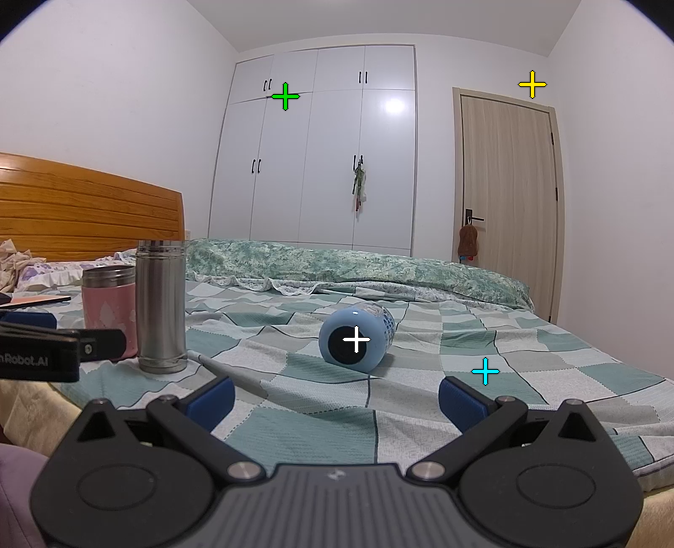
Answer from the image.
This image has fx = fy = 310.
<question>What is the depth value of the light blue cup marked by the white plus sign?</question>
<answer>0.35 m from the camera.</answer>
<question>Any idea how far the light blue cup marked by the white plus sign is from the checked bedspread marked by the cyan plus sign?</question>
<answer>About 0.17 m.</answer>
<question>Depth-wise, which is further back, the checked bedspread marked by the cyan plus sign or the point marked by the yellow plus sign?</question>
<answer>The point marked by the yellow plus sign, I'd say.</answer>
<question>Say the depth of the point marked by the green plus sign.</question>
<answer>Somewhere near 2.21 m.</answer>
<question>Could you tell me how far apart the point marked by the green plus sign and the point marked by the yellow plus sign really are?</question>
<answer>Best guess: 2.13 m.</answer>
